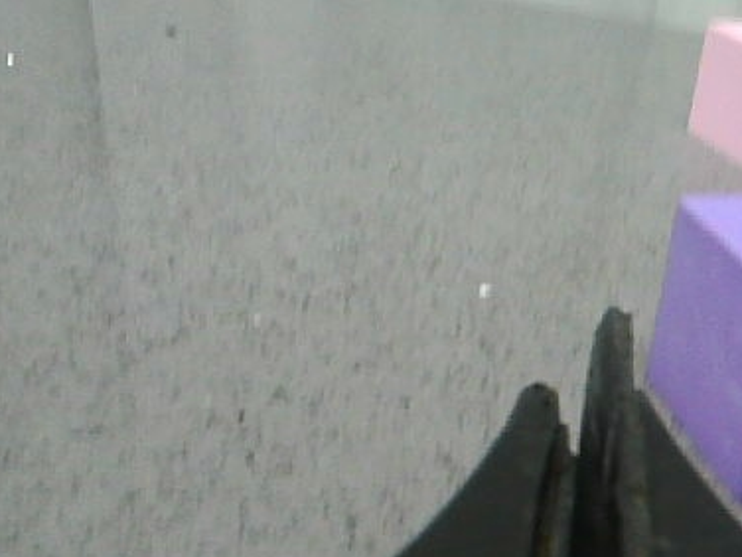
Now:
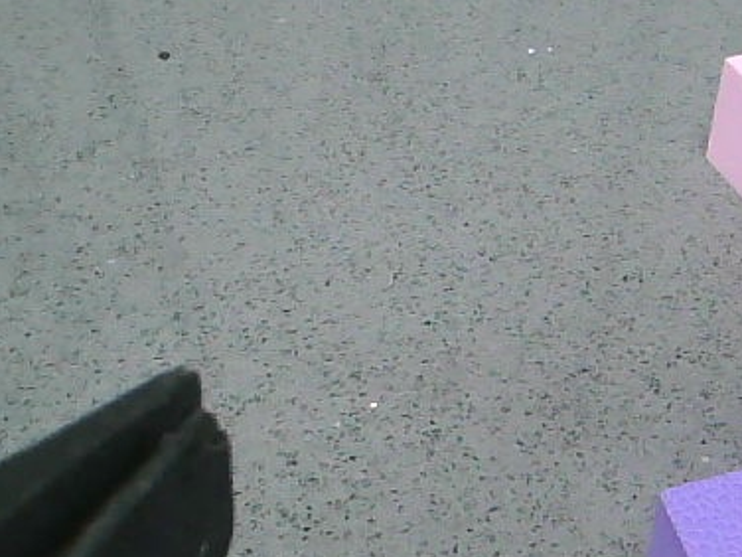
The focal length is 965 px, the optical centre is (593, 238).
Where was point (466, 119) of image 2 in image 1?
[460, 92]
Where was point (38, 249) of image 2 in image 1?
[37, 122]
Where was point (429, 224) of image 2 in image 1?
[425, 143]
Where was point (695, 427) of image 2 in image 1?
hidden
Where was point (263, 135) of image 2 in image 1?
[264, 81]
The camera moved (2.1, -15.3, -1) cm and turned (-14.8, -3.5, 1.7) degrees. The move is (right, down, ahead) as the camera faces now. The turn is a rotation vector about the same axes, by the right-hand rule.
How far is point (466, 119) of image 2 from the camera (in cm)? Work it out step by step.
Match in image 1: (460, 92)
Lens distortion: small
With the camera's turn undone = (460, 92) rotated by (14.8, 3.5, -1.7) degrees = (504, -174)
Parallax in y = -174 - 119 = -293 px
Pixels from centre = -174 - 238 = -412 px
Depth = (focal length * move down - pixels from centre * move ahead) / parallax = (965 * (-15.3) - (-412) * (-1)) / (-293) = (-14764.5 - 412) / (-293) = -15176.5 / (-293) = 51.8 cm
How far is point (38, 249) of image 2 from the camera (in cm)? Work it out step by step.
Match in image 1: (37, 122)
Lens distortion: small
With the camera's turn undone = (37, 122) rotated by (14.8, 3.5, -1.7) degrees = (74, -120)
Parallax in y = -120 - 249 = -369 px
Pixels from centre = -120 - 238 = -358 px
Depth = (focal length * move down - pixels from centre * move ahead) / parallax = (965 * (-15.3) - (-358) * (-1)) / (-369) = (-14764.5 - 358) / (-369) = -15122.5 / (-369) = 41.0 cm
